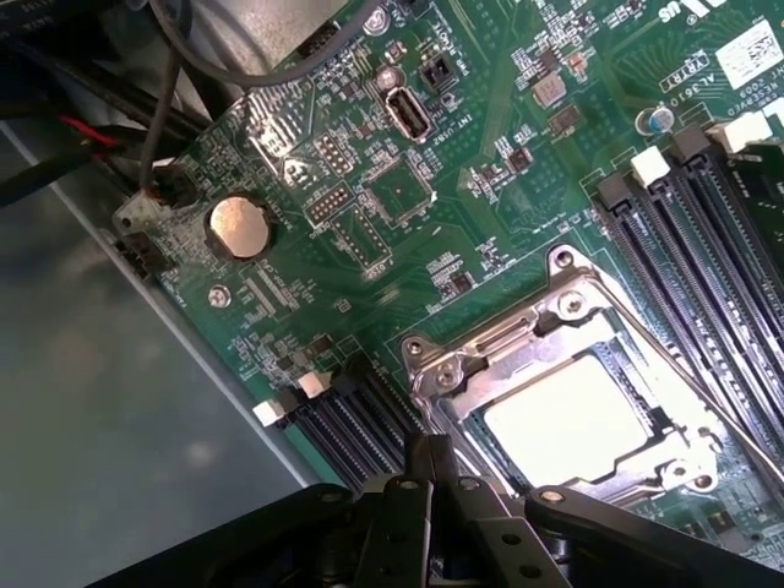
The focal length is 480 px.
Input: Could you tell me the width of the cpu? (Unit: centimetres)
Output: Close to 4.2cm.
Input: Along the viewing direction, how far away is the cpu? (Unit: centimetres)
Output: 15.8cm or so.
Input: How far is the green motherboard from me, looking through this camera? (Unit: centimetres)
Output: 15.2cm or so.
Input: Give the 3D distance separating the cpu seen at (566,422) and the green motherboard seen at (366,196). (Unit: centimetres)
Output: Just about 9.8cm.
